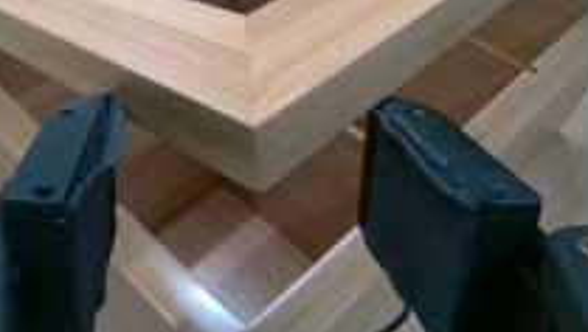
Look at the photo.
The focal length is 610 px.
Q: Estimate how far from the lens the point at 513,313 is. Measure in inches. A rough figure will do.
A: It's 3 inches away.
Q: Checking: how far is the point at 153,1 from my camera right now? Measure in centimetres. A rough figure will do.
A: 11 centimetres or so.
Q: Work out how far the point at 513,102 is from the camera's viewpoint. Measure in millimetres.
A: The point at 513,102 sits about 203 millimetres away.
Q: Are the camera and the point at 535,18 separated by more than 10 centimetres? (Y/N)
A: Y
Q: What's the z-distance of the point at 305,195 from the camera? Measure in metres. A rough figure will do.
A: Roughly 0.22 metres.
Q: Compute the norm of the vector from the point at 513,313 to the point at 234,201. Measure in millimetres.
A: ~175 millimetres
